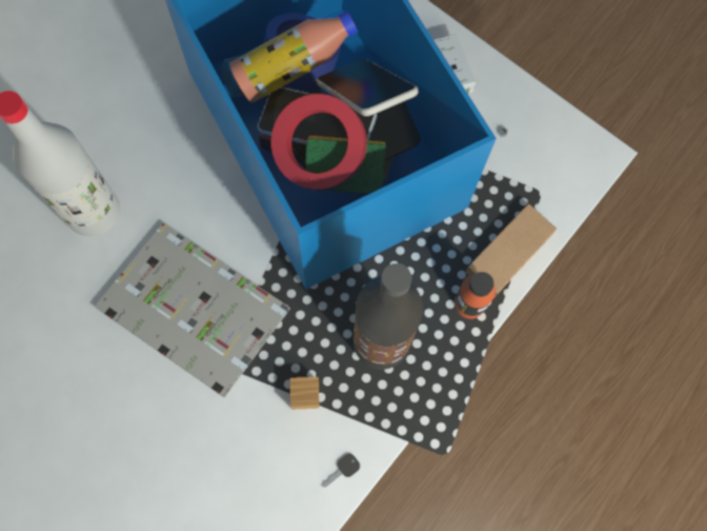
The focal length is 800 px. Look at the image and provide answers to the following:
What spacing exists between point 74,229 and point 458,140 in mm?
531

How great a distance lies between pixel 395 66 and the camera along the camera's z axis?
1128mm

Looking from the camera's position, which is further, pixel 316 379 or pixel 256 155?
pixel 316 379

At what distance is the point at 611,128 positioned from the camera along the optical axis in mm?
2059

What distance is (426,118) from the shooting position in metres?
1.106

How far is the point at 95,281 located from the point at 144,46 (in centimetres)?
36.9

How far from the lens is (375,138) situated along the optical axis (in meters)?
1.048

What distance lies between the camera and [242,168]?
3.698ft

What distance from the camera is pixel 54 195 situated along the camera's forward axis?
97.8 centimetres

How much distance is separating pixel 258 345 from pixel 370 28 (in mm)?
479

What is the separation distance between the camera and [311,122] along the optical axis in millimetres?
1022

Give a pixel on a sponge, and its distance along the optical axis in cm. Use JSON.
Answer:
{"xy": [332, 155], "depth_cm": 97.8}

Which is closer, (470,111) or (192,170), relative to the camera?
(470,111)

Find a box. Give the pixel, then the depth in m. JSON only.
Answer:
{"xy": [513, 247], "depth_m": 1.096}

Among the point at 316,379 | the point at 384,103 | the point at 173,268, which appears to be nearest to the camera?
the point at 384,103

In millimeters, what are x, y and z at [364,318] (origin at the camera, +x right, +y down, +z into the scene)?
(12, 59, 886)

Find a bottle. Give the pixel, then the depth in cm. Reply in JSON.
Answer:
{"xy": [290, 55], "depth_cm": 99.3}

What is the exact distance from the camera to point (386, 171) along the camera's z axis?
3.561ft

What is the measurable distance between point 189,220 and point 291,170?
0.755ft

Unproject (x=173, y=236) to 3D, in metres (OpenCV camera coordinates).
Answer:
(-0.248, -0.040, 1.108)
